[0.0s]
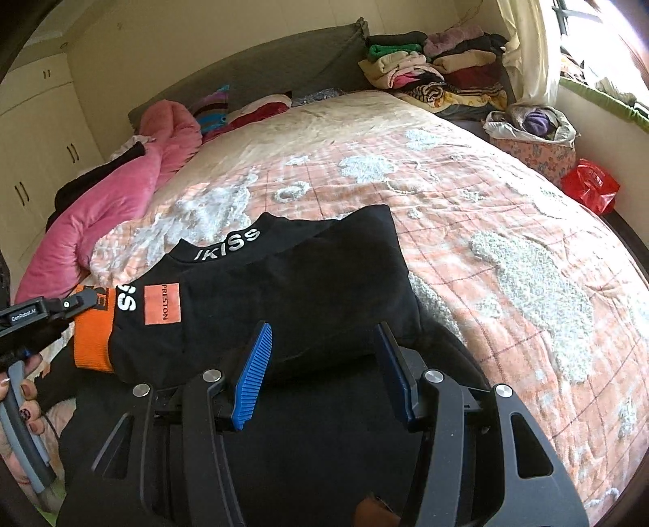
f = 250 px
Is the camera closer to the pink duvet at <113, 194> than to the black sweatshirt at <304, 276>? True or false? false
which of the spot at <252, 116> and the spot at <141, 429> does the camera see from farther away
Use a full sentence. Of the spot at <252, 116> and the spot at <141, 429>, the more remote from the camera is the spot at <252, 116>.
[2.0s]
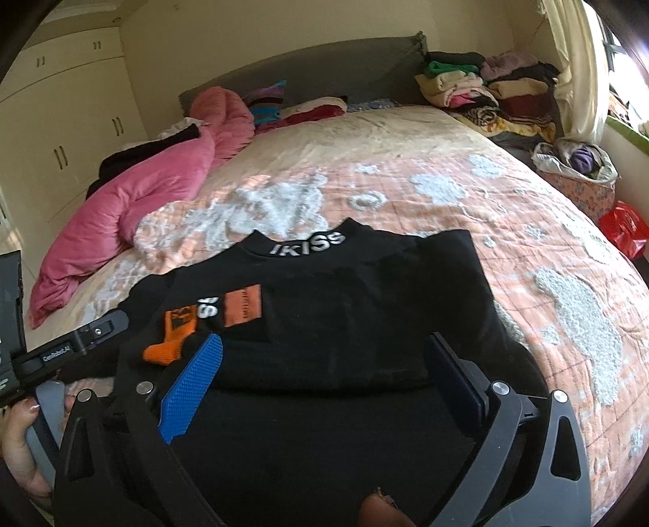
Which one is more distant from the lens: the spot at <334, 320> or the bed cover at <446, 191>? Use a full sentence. Of the two, the spot at <334, 320> and the bed cover at <446, 191>, the farther is the bed cover at <446, 191>.
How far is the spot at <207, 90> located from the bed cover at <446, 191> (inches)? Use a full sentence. The bed cover at <446, 191> lies at a distance from the spot at <207, 90> of about 76.1 in.
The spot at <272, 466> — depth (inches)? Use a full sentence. Along the camera's viewing axis, the spot at <272, 466> is 4.8 in out.
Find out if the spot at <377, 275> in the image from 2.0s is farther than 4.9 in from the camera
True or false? true
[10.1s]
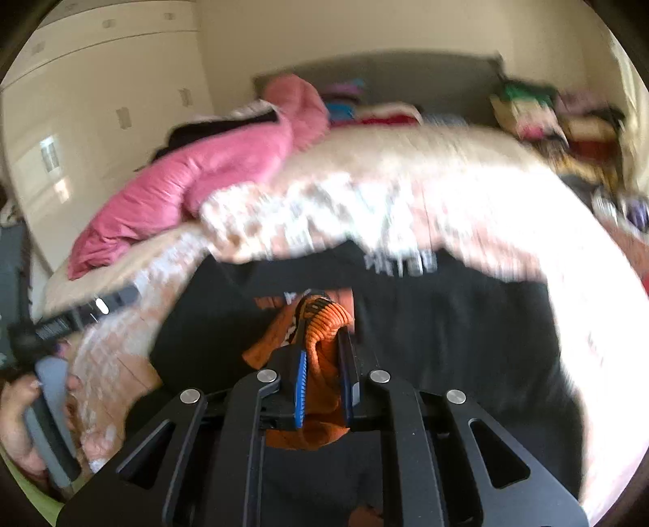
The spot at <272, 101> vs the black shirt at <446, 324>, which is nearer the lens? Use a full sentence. Looking at the spot at <272, 101> and the black shirt at <446, 324>, what sits nearer the lens is the black shirt at <446, 324>.
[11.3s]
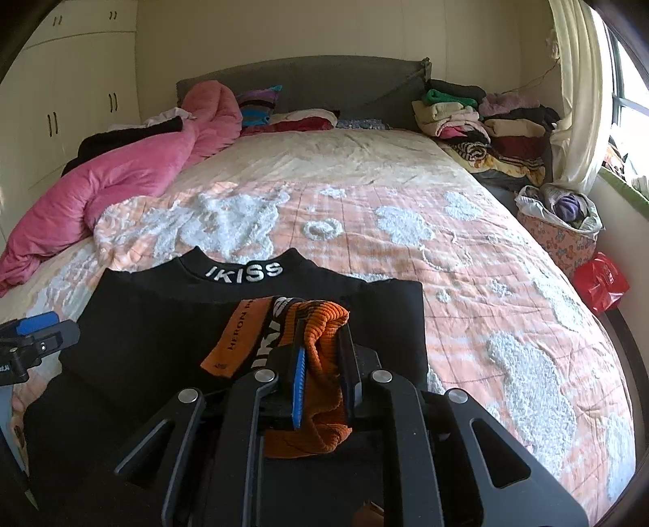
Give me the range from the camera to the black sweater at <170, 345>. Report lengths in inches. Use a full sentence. As far as I can tell, the black sweater at <170, 345> is 7.3 in from the camera.
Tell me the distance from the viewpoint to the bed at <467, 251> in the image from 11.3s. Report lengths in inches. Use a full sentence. The bed at <467, 251> in the image from 11.3s is at a depth of 13.0 in.
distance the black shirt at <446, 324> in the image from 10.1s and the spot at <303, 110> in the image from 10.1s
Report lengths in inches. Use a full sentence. Measured point to point, the black shirt at <446, 324> in the image from 10.1s and the spot at <303, 110> in the image from 10.1s are 64.6 in apart.
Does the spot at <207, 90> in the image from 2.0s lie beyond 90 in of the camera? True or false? false
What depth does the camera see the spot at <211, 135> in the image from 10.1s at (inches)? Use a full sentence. The spot at <211, 135> in the image from 10.1s sits 28.9 in from the camera.
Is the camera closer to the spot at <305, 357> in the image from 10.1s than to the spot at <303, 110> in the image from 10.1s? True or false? true
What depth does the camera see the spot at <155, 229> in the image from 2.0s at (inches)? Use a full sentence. The range from the camera to the spot at <155, 229> in the image from 2.0s is 20.2 in.
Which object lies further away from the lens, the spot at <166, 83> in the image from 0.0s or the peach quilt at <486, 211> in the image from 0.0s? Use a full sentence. From the camera's viewpoint, the farther of the spot at <166, 83> in the image from 0.0s and the peach quilt at <486, 211> in the image from 0.0s is the spot at <166, 83> in the image from 0.0s.
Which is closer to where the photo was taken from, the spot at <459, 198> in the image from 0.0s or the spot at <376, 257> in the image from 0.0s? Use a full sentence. Weighing the spot at <459, 198> in the image from 0.0s against the spot at <376, 257> in the image from 0.0s for camera distance, the nearer is the spot at <376, 257> in the image from 0.0s.
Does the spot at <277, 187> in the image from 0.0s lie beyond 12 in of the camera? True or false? true
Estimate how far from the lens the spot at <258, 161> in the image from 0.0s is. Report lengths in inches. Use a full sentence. In camera coordinates, the spot at <258, 161> in the image from 0.0s has a depth of 23.9 in.
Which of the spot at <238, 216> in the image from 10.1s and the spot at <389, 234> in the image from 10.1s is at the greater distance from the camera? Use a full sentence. Between the spot at <238, 216> in the image from 10.1s and the spot at <389, 234> in the image from 10.1s, the one lying at greater depth is the spot at <238, 216> in the image from 10.1s.
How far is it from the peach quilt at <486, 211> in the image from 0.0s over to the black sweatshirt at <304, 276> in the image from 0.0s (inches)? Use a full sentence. Between the peach quilt at <486, 211> in the image from 0.0s and the black sweatshirt at <304, 276> in the image from 0.0s, the distance is 8.9 in.
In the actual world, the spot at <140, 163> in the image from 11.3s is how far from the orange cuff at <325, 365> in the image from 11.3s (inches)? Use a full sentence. The spot at <140, 163> in the image from 11.3s and the orange cuff at <325, 365> in the image from 11.3s sit about 29.8 in from each other.
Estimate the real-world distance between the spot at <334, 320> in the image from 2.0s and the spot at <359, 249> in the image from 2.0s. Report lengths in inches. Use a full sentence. distance from the spot at <334, 320> in the image from 2.0s to the spot at <359, 249> in the image from 2.0s is roughly 4.0 in
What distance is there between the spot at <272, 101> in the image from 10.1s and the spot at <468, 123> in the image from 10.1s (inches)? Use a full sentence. The spot at <468, 123> in the image from 10.1s lies at a distance from the spot at <272, 101> in the image from 10.1s of about 55.6 in.
